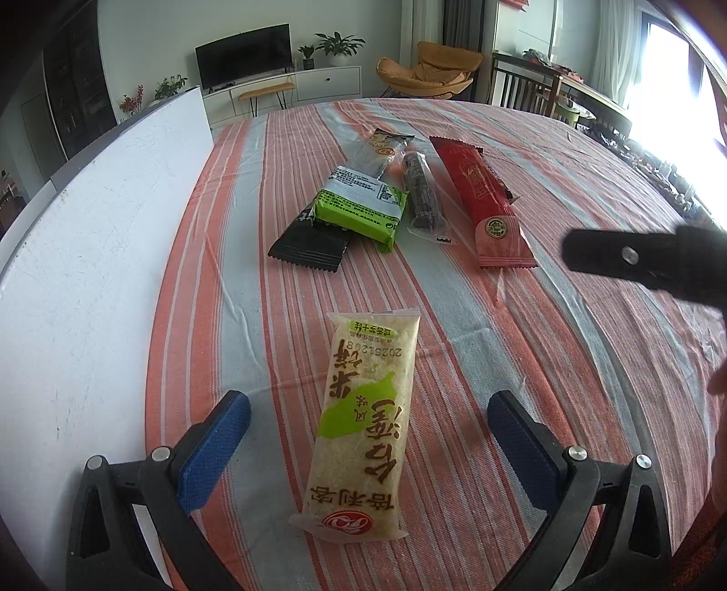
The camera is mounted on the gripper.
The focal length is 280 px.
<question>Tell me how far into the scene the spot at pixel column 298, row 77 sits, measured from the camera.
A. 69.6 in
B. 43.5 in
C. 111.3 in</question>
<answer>A. 69.6 in</answer>
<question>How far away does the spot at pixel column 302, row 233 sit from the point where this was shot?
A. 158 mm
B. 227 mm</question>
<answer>A. 158 mm</answer>
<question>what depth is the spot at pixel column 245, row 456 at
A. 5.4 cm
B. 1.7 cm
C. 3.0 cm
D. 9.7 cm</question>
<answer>D. 9.7 cm</answer>
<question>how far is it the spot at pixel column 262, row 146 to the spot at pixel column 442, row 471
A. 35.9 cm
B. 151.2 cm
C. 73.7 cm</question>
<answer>A. 35.9 cm</answer>
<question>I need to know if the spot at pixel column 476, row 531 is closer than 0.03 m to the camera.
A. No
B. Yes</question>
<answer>A. No</answer>
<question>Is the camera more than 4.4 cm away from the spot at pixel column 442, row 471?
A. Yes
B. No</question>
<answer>A. Yes</answer>
